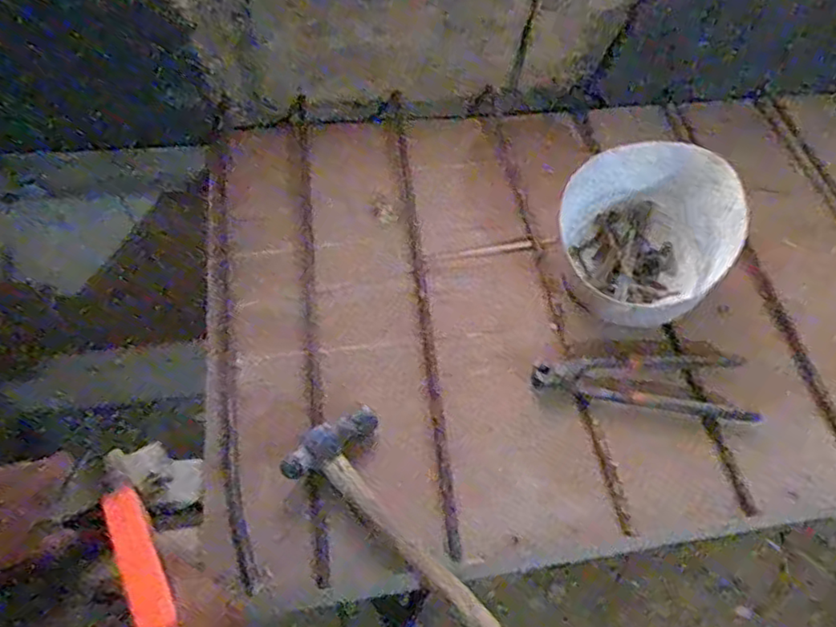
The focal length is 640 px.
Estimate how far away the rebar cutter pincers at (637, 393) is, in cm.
65.6
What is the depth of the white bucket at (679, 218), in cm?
69.9
